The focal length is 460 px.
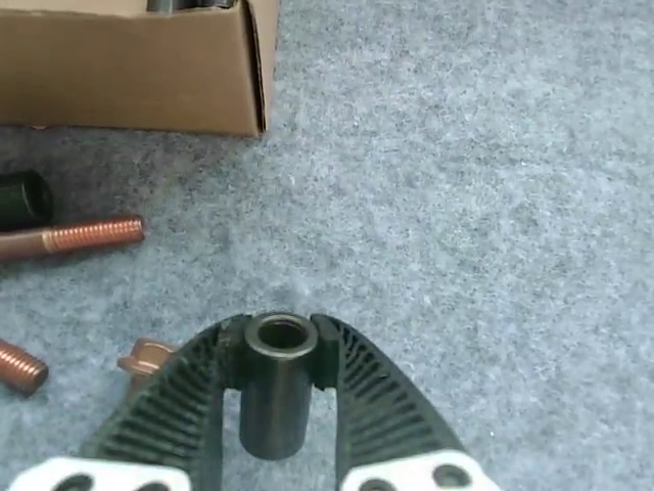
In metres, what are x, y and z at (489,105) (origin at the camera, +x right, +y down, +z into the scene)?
(0.063, -0.057, 0.188)

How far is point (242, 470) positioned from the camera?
0.460 ft

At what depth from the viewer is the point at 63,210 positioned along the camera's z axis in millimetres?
164

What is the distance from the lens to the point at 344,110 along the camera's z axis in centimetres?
18.3

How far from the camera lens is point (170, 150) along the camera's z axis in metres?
0.174

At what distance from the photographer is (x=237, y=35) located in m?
0.125

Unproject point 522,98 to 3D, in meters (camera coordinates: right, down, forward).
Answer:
(0.077, -0.060, 0.190)

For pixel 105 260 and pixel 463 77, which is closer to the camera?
pixel 105 260

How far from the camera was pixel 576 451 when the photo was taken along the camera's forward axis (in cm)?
14.8

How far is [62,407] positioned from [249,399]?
0.071 meters

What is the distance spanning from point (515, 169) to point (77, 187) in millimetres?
164

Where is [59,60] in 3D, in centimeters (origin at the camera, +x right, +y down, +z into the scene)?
(-8.1, -5.4, 13.5)

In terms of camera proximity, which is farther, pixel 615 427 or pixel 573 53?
pixel 573 53

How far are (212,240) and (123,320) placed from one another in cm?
3.9

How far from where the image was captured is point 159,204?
0.547 feet

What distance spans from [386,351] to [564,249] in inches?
3.03

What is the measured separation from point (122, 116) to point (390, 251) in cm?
10.7

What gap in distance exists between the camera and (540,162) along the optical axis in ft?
0.594

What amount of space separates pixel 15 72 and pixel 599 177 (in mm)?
207

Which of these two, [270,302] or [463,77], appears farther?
[463,77]

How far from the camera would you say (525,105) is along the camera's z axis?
18.9cm
